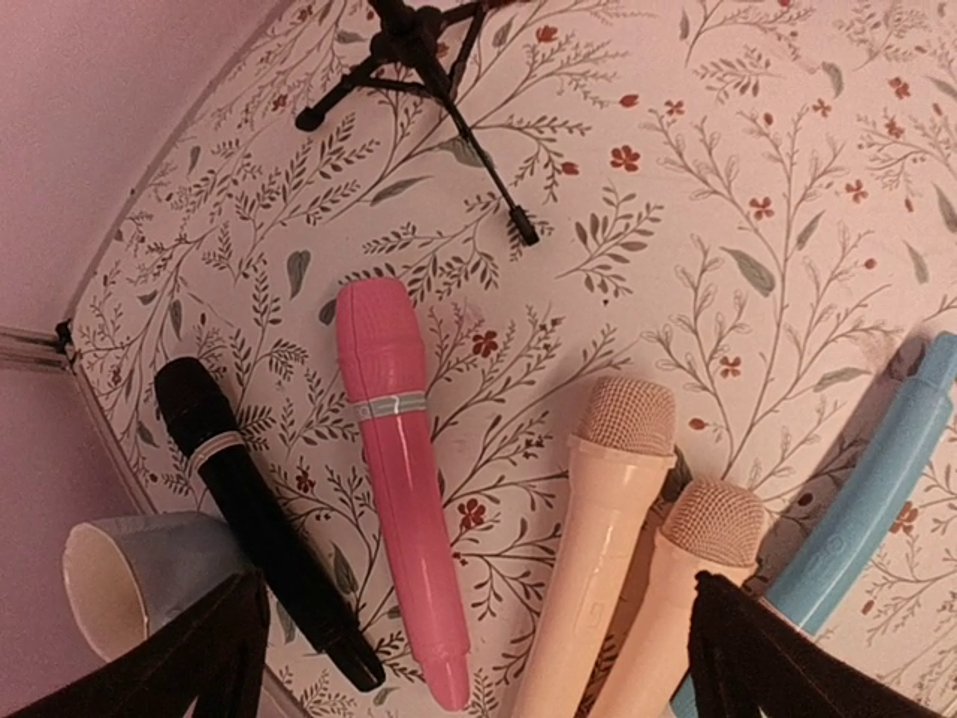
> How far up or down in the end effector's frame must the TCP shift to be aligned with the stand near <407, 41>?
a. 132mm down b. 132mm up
b.
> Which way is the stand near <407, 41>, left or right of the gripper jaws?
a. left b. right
a.
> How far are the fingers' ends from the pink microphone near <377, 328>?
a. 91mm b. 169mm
b.
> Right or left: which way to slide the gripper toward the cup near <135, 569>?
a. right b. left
b.
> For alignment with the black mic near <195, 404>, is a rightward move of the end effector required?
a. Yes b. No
b.
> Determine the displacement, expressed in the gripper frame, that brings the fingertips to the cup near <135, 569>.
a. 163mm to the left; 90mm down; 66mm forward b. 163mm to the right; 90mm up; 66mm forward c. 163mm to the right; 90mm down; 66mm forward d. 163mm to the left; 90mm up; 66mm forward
a.
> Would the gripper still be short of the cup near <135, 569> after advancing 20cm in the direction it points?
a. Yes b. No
b.
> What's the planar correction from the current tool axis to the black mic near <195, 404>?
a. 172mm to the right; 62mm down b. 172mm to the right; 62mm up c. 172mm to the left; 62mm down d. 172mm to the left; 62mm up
c.
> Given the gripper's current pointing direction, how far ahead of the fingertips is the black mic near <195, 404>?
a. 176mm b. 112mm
a.
